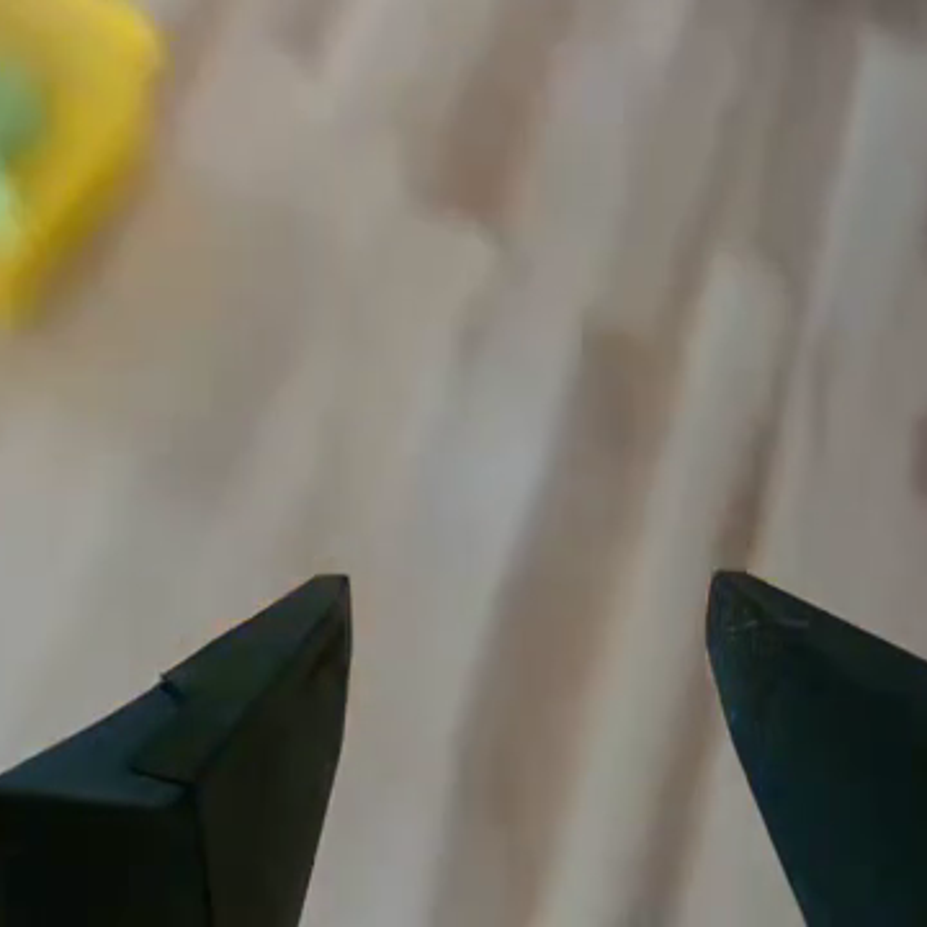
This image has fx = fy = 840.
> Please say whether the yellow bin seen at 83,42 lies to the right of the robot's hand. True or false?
false
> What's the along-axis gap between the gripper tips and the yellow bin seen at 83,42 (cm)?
Still 22.5 centimeters.
